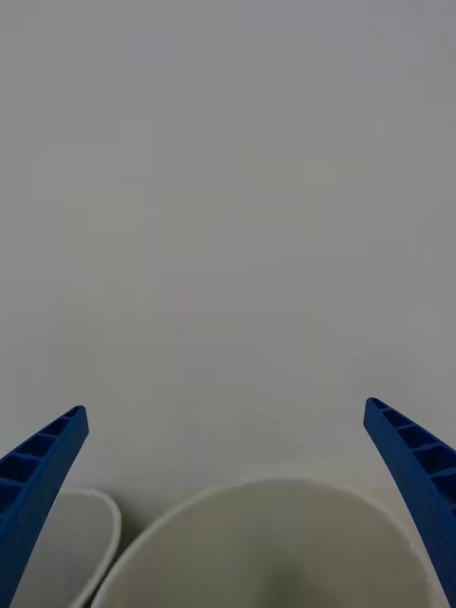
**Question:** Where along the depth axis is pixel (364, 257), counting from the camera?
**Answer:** Looks like 25.7 cm.

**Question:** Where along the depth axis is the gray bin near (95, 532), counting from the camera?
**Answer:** Looks like 32.5 cm.

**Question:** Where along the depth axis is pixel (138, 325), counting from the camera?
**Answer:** Looks like 30.8 cm.

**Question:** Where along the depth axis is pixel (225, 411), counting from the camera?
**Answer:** Looks like 30.3 cm.

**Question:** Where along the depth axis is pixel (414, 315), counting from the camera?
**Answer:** Looks like 25.0 cm.

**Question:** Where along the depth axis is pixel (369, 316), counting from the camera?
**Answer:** Looks like 25.8 cm.

